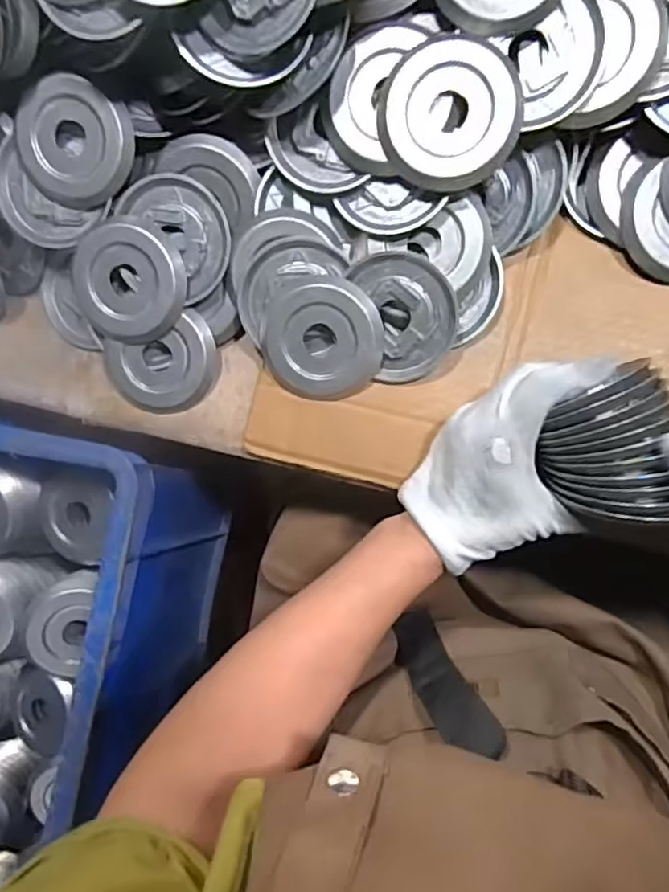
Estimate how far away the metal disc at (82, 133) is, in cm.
41.5
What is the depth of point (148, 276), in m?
0.423
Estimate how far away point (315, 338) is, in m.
0.411
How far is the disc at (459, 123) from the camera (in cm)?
36.3
